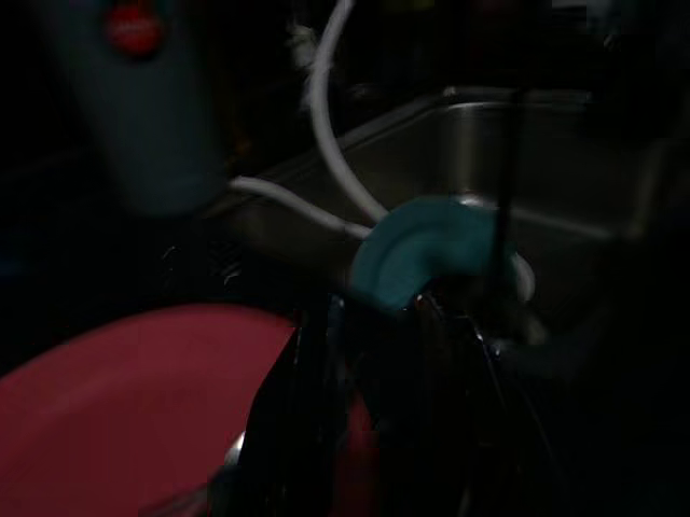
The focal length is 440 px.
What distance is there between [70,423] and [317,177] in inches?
13.48

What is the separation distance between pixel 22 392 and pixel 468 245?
0.375 metres

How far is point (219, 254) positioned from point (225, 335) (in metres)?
0.135

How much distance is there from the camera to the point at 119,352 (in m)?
0.240

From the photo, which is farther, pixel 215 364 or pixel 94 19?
pixel 94 19

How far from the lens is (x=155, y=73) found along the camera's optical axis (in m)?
0.359

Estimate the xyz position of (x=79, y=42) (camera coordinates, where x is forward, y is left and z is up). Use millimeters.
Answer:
(333, 210, 166)

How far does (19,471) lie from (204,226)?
248 mm

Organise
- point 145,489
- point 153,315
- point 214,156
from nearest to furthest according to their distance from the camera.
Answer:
1. point 145,489
2. point 153,315
3. point 214,156

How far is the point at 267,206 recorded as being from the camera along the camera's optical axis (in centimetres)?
45.9

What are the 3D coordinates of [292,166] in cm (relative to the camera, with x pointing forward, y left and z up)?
(49.2, 6.5, 10.2)

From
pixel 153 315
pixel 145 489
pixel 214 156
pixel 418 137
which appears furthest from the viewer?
pixel 418 137

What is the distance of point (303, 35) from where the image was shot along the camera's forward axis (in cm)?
51.7

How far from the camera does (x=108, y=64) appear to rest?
0.343 metres

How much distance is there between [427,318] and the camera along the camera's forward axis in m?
0.095

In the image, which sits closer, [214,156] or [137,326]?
[137,326]

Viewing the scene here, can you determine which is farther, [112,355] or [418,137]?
[418,137]

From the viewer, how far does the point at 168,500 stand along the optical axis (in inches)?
6.70

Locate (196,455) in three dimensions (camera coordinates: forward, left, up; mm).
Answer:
(190, 67, -87)

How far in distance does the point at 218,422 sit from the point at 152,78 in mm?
294

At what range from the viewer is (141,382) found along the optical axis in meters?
0.230

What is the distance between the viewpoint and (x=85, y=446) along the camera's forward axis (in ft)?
0.667

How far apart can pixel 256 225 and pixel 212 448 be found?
11.47 inches
